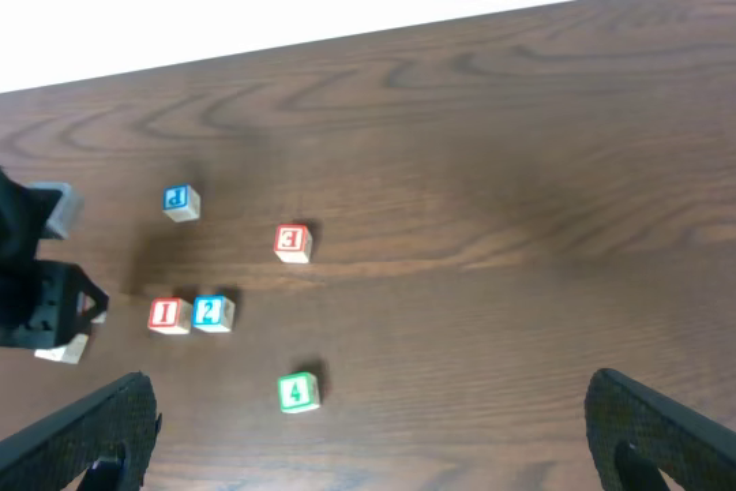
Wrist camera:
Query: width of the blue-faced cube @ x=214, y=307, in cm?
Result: 3.8 cm.
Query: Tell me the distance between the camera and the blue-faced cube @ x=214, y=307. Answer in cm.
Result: 43.8 cm.
